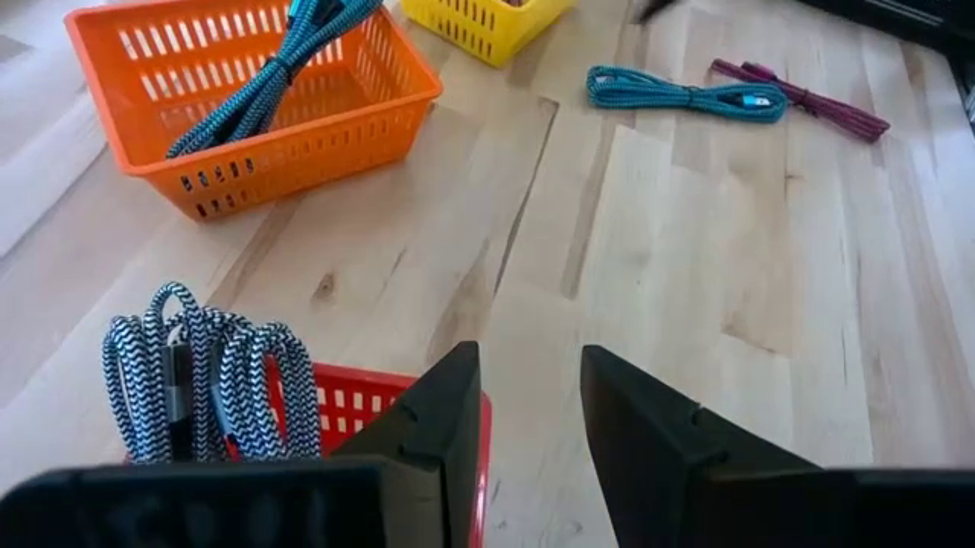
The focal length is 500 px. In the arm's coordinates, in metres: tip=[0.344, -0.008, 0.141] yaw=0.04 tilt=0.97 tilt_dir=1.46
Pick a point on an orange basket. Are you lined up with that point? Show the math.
Orange basket: pixel (323, 157)
Where the gripper would land, going straight down: (450, 493)
Error right in the image ≈ -0.083 m
Error up in the image ≈ 0.158 m
Image right, in the arm's axes = (cos(yaw), sin(yaw)) = (cos(0.04), sin(0.04)) = (0.999, 0.040)
Image up, in the arm's axes = (-sin(yaw), cos(yaw)) = (-0.040, 0.999)
Move = error right × image right + error up × image up = -0.083 × (0.999, 0.040) + 0.158 × (-0.040, 0.999) = (-0.089, 0.155) m
New position = tip + move = (0.344, -0.008) + (-0.089, 0.155) = (0.255, 0.147) m
Length of the move = √((-0.089)² + 0.155²) = 0.179 m
Lined up (within 0.02 m)? 0.179 ≥ 0.02, so no
